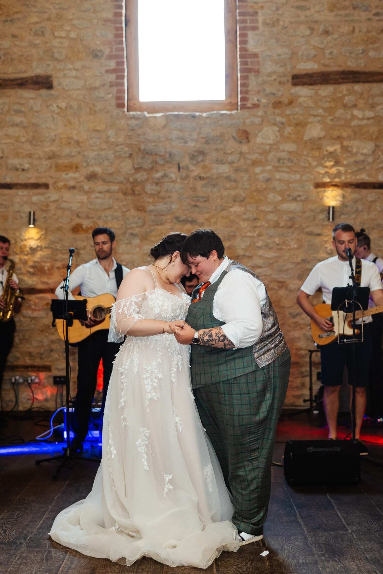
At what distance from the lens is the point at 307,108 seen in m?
6.26

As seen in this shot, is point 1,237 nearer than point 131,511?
No

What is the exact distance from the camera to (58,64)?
247 inches

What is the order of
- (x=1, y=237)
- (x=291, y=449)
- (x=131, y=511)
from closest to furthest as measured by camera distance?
(x=131, y=511)
(x=291, y=449)
(x=1, y=237)

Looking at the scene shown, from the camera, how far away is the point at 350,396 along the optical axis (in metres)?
5.96

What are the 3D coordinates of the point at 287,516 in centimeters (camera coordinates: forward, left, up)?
(334, -59, -140)

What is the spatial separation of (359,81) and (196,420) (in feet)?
16.0

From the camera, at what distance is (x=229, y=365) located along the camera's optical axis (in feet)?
9.31

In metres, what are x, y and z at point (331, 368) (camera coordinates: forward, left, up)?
(4.70, -1.21, -0.70)

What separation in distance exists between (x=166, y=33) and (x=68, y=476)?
16.7 ft

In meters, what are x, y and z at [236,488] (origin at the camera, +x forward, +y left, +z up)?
(2.93, -0.24, -1.09)

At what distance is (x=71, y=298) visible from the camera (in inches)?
202

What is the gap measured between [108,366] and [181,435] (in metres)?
1.90

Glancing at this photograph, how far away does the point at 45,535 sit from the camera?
3058mm

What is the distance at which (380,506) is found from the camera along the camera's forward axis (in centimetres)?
347

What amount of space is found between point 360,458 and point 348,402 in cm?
170

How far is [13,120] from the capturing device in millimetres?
6277

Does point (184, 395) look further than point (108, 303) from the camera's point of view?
No

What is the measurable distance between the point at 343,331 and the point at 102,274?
2.26m

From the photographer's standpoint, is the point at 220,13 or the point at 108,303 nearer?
the point at 108,303

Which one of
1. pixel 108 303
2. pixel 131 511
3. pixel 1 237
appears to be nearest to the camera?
pixel 131 511

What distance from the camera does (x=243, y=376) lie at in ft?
9.27

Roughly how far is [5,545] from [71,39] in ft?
17.9
